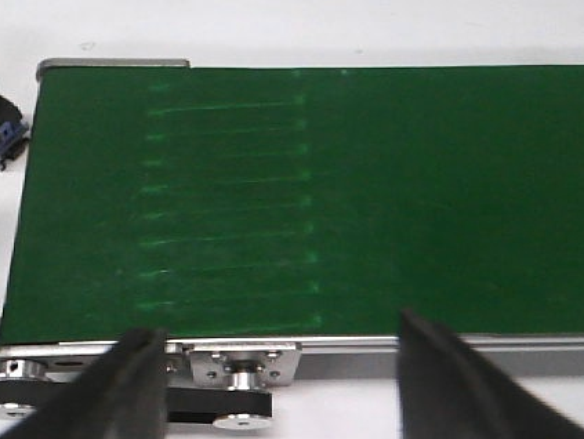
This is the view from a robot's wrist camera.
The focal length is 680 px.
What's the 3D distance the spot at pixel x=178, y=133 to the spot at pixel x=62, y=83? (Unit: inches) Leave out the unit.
2.6

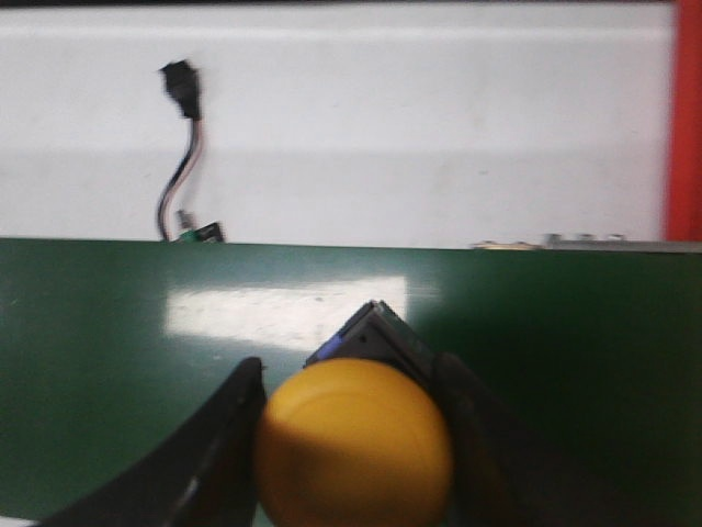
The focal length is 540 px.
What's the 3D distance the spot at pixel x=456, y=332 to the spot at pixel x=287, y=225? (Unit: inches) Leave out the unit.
5.6

